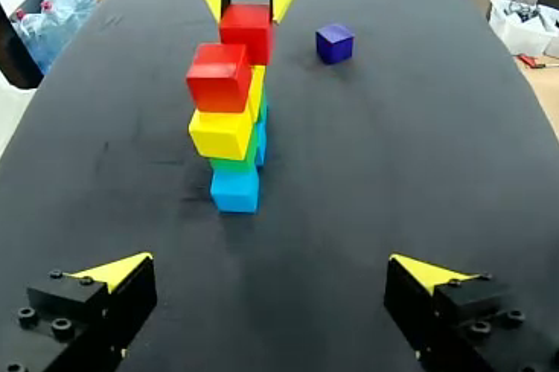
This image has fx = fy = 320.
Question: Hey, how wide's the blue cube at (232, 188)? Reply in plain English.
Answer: Edge to edge, the blue cube at (232, 188) spans 35 millimetres.

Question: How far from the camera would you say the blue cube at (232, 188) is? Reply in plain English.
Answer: The z-distance from the camera to the blue cube at (232, 188) is 230 millimetres.

